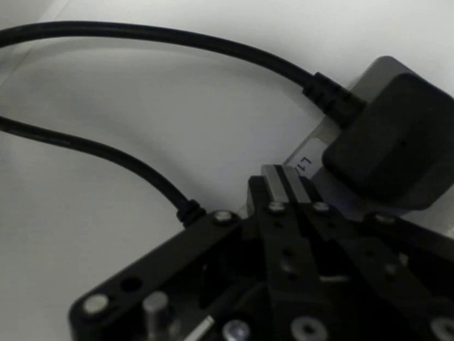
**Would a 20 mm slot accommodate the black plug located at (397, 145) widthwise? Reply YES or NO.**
NO.

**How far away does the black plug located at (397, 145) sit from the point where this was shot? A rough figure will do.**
139 mm.

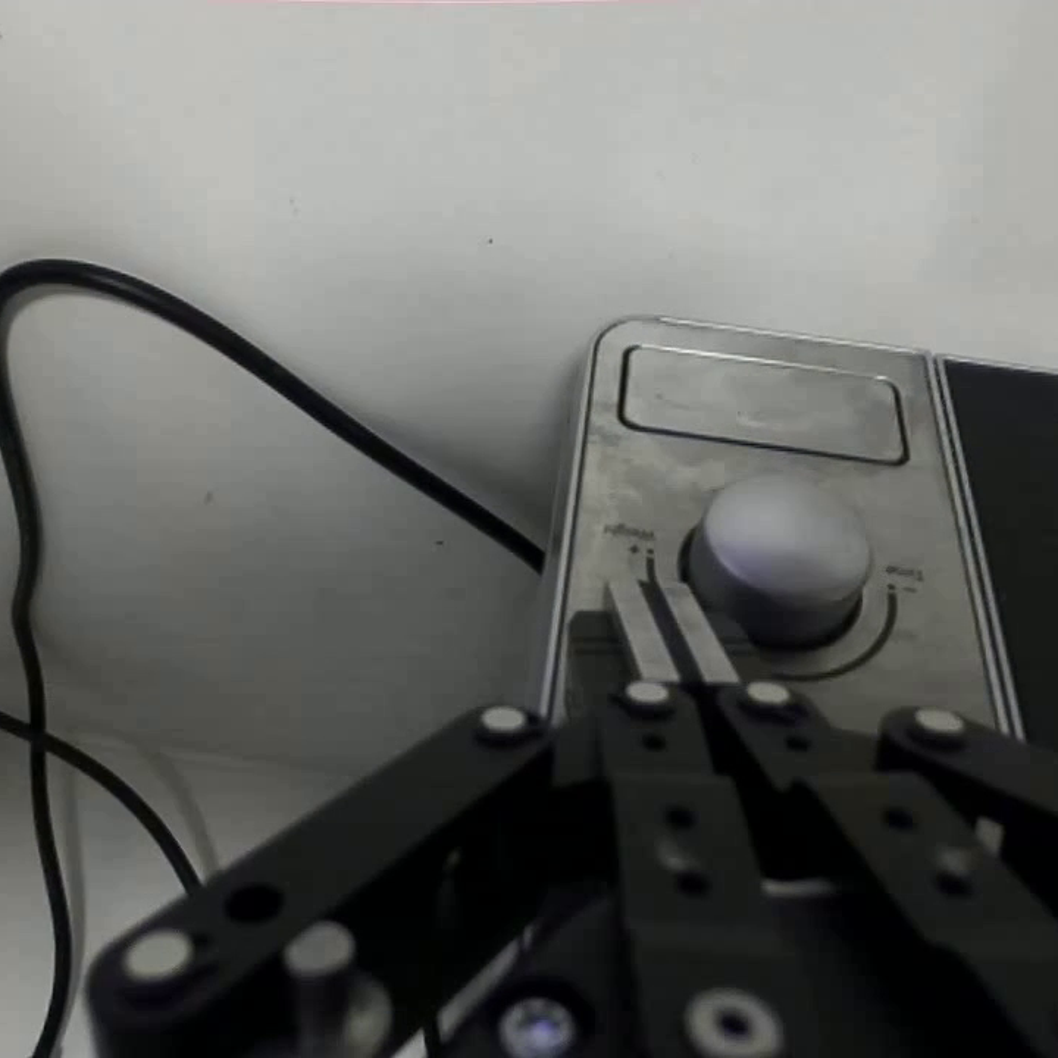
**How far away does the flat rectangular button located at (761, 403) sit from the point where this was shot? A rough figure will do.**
218 mm.

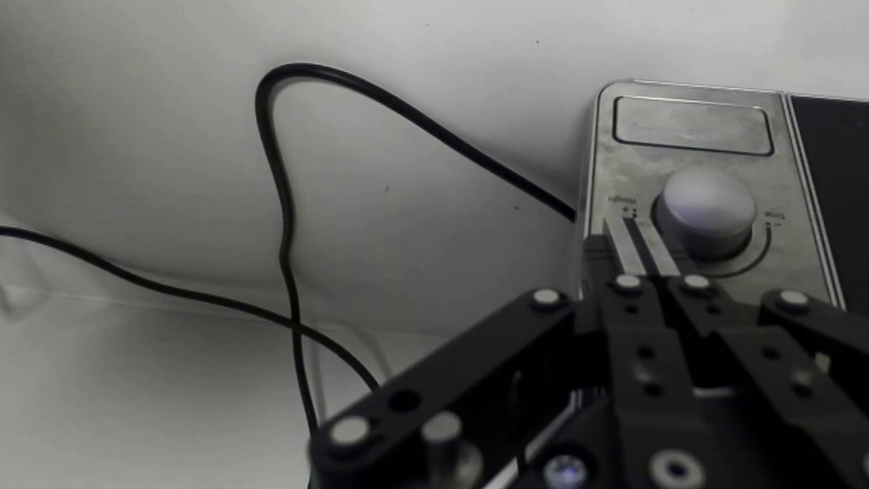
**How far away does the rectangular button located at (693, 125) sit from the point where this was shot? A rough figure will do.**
225 mm.

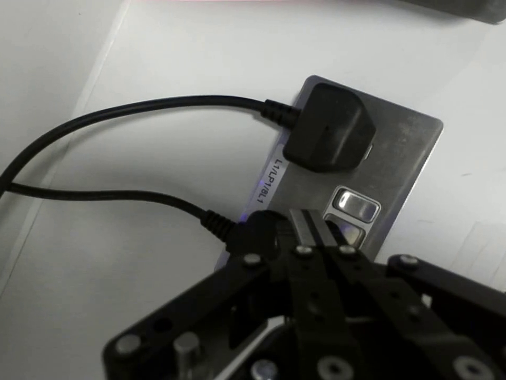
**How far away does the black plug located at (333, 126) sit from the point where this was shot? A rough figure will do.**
200 mm.

